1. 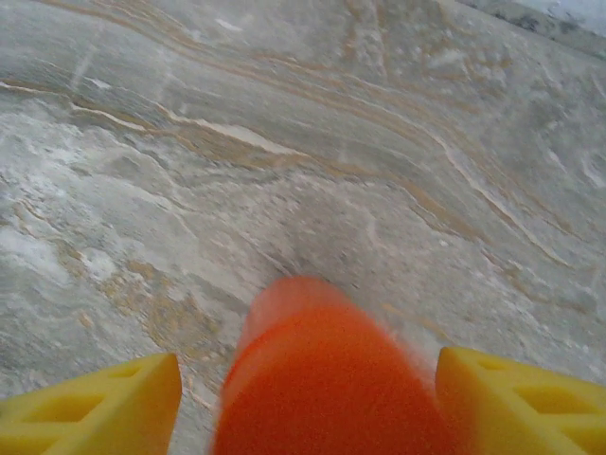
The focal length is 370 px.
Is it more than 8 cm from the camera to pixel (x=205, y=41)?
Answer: Yes
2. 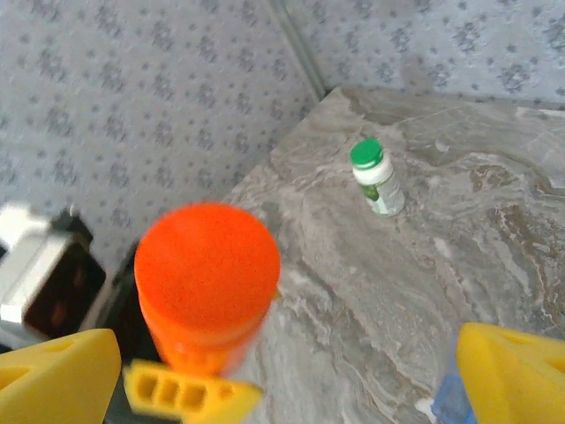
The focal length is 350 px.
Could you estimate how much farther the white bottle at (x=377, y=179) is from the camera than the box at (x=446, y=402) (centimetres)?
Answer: Roughly 13.4 cm.
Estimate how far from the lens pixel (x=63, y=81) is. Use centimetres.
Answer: Depth: 55.5 cm.
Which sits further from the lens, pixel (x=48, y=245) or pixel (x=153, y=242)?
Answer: I'd go with pixel (x=48, y=245).
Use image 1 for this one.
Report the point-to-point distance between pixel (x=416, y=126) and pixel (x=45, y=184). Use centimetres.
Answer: They're about 18.8 cm apart.
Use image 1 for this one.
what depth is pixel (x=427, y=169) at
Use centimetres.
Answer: Maybe 19.5 cm.
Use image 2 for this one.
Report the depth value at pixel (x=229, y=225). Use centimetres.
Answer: 12.9 cm, roughly.
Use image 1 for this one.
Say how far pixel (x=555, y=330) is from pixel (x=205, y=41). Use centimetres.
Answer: Straight line: 23.9 cm.
